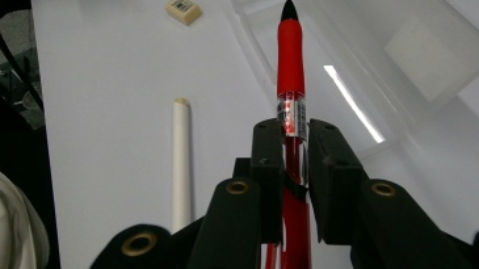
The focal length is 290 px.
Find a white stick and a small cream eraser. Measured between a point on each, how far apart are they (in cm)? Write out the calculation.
White stick: pixel (180, 106), depth ~ 24.3 cm
Small cream eraser: pixel (183, 9), depth ~ 29.8 cm
Gap across the image ~ 10.6 cm
Depth gap = 29.8 - 24.3 = 5.5 cm
Total distance = sqrt(gap across the image**2 + depth gap**2) = sqrt(10.6**2 + 5.5**2) = 11.9 cm
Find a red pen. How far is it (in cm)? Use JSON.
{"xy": [290, 88], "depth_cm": 9.6}
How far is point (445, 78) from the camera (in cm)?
17.7
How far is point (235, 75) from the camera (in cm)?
26.5
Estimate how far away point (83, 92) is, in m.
0.28
